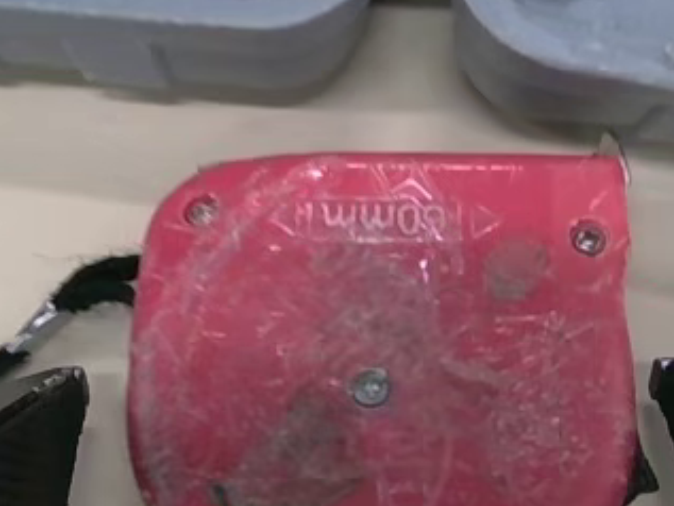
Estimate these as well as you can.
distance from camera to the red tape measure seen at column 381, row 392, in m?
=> 0.087 m
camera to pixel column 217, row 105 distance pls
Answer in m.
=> 0.118 m
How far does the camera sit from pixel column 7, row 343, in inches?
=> 4.2 in
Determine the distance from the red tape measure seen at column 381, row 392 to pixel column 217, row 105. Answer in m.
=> 0.051 m
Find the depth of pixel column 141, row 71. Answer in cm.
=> 11.1 cm
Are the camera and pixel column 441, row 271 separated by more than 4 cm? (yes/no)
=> Yes
